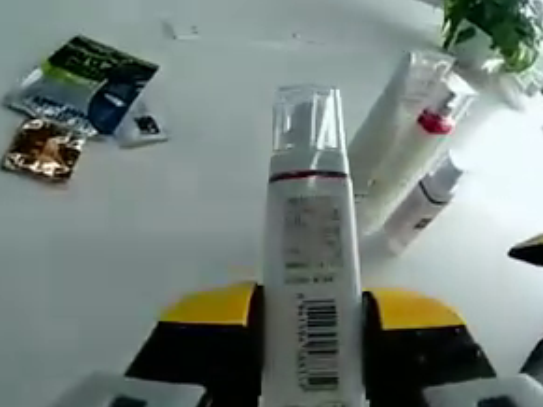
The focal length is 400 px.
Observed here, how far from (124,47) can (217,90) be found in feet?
0.43

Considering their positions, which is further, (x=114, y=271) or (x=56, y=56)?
(x=56, y=56)

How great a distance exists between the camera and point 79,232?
0.27 meters

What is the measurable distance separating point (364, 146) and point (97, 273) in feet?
0.76

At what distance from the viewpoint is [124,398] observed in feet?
0.22

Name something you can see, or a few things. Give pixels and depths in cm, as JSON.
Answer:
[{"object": "slim white cylindrical bottle", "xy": [308, 280], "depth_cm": 11.0}]

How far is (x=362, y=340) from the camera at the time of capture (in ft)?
0.33

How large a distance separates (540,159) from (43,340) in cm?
95.3

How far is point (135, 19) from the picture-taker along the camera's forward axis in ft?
1.59

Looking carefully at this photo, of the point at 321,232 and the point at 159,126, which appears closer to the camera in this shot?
the point at 321,232

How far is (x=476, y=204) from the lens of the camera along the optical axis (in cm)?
51.3

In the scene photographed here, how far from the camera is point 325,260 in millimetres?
112

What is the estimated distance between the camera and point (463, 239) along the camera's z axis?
0.45 metres

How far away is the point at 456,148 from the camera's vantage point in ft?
1.98

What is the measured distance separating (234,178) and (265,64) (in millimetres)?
244

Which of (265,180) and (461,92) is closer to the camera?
(461,92)

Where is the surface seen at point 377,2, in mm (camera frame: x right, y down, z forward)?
(344, -635, 1112)

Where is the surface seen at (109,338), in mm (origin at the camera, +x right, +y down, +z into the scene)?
(-104, 93, 233)
